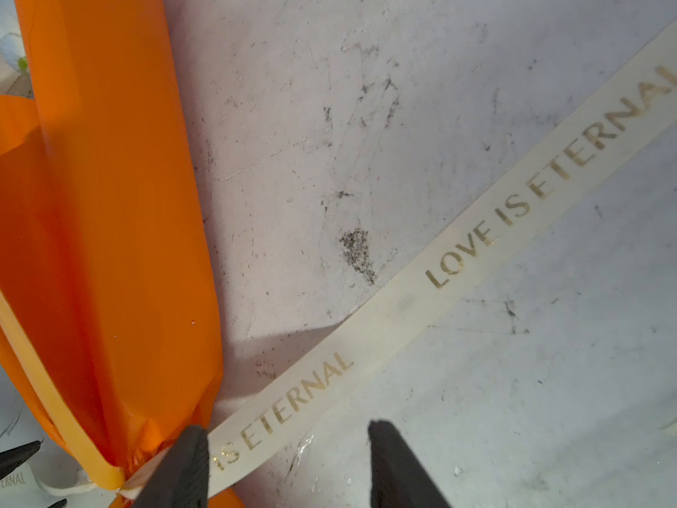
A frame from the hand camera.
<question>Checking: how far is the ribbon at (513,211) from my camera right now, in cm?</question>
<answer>17.4cm or so.</answer>
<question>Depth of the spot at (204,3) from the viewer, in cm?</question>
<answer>The camera is 23.8cm from the spot at (204,3).</answer>
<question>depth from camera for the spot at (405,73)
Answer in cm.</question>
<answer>Estimated at 18.9cm.</answer>
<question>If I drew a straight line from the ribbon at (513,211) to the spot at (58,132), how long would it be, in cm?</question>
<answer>My estimate is 21.3cm.</answer>
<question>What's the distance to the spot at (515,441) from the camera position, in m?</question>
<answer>I'd estimate 0.175m.</answer>
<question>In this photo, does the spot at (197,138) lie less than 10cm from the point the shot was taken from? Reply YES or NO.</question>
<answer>NO.</answer>
